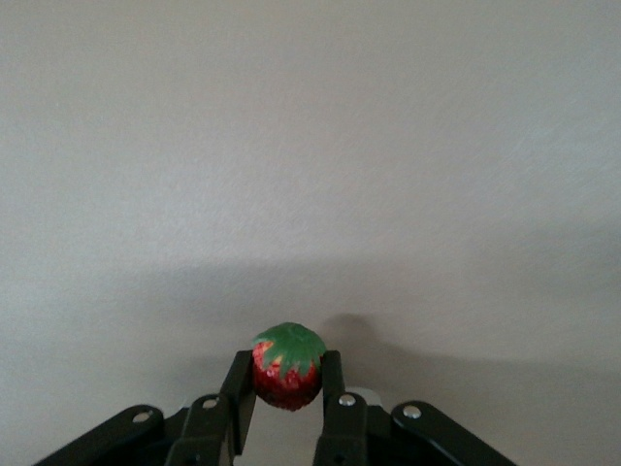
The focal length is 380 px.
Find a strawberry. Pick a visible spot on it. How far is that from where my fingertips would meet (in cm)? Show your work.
Where the fingertips would meet: pixel (288, 371), depth ≈ 16.4 cm
Strawberry: pixel (287, 367), depth ≈ 13.7 cm
Ahead = object depth − fingertip depth = 13.7 − 16.4 = -2.7 cm
Right of the fingertips ≈ 0.2 cm
Down from the fingertips ≈ -1.1 cm
Total distance = √(ahead² + right² + down²) = √((-2.7)² + 0.2² + (-1.1)²) = 2.9 cm
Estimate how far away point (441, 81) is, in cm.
16.9
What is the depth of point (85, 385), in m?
0.232
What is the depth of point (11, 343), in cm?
24.8
